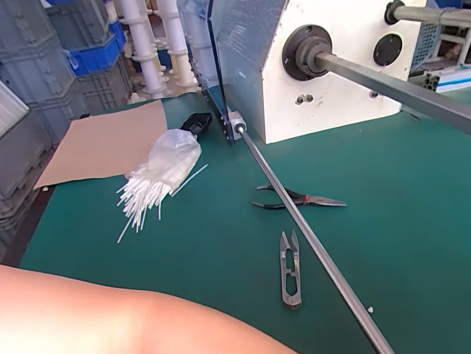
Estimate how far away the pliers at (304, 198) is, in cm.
40.3
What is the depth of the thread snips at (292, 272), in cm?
31.8
